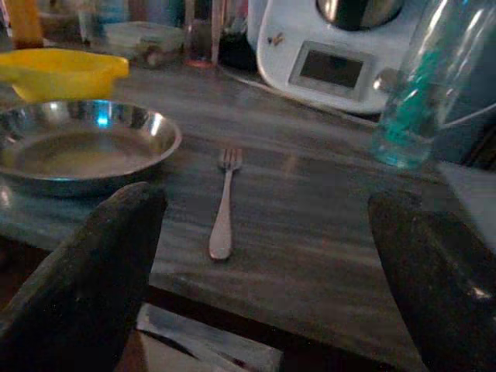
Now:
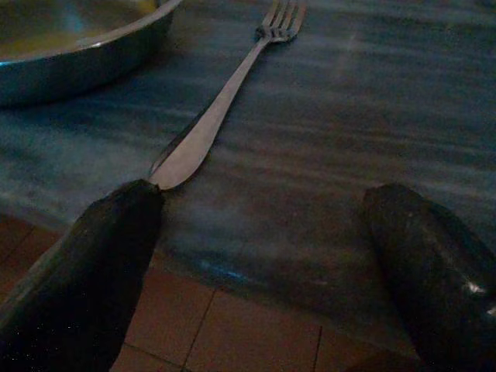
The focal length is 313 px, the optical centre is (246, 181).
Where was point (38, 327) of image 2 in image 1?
on the gripper
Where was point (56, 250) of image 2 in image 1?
on the gripper
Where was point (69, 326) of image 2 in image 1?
on the gripper
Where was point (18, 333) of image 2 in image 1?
on the gripper
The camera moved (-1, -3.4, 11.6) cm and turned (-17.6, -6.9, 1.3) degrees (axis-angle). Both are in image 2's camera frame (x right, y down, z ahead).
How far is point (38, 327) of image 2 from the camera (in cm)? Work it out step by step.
Same point in image 1: it moves with the camera, so can't triangulate
Estimated depth ≈ 5.0 cm
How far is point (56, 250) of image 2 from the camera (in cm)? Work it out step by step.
Same point in image 1: it moves with the camera, so can't triangulate
Estimated depth ≈ 6.1 cm
